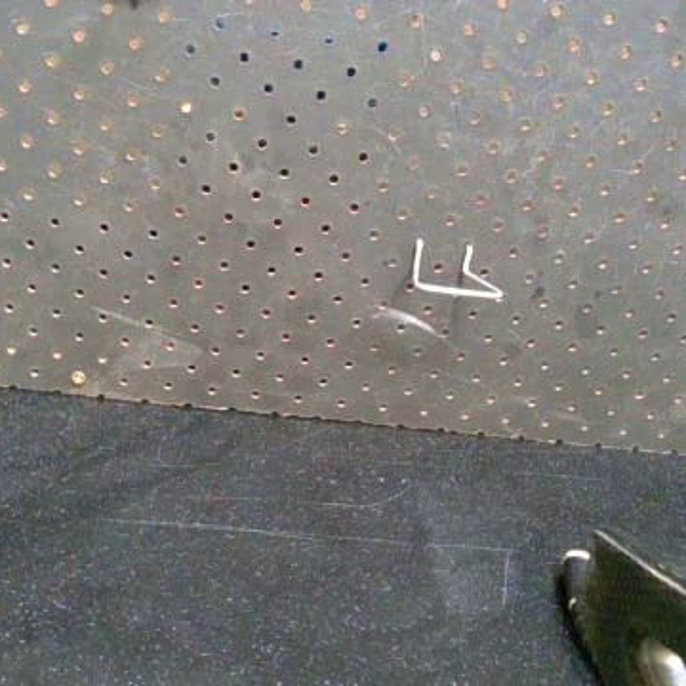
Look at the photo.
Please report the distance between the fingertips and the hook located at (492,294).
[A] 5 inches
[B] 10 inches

[B] 10 inches

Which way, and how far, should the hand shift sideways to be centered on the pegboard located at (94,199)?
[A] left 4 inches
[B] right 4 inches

[A] left 4 inches

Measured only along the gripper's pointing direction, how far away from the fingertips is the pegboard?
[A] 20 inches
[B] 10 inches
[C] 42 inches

[B] 10 inches

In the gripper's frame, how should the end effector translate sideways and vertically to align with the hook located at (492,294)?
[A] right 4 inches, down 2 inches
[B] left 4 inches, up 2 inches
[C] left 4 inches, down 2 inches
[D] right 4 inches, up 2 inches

[A] right 4 inches, down 2 inches

